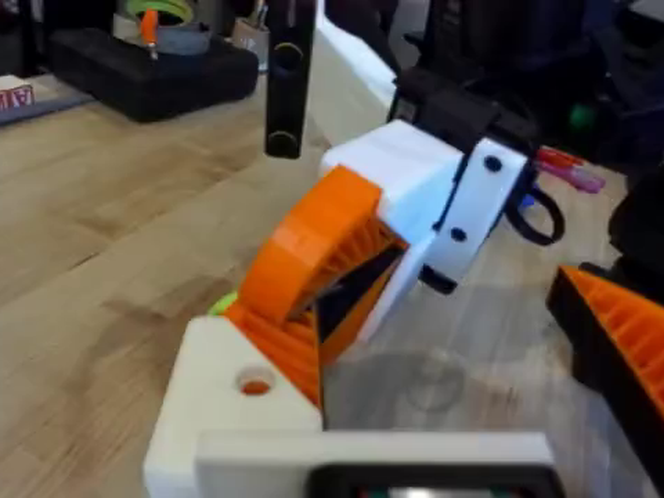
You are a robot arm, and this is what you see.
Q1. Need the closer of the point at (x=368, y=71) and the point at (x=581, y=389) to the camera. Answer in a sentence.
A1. The point at (x=368, y=71) sits closer.

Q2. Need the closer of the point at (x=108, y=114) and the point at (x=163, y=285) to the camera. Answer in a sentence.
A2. The point at (x=163, y=285) sits closer.

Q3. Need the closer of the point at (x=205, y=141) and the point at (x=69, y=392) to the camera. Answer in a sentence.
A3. The point at (x=69, y=392) sits closer.

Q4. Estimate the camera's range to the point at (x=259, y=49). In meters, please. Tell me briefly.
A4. 0.835 m or so.

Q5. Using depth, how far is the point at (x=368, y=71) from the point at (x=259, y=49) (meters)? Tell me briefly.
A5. About 0.644 m.

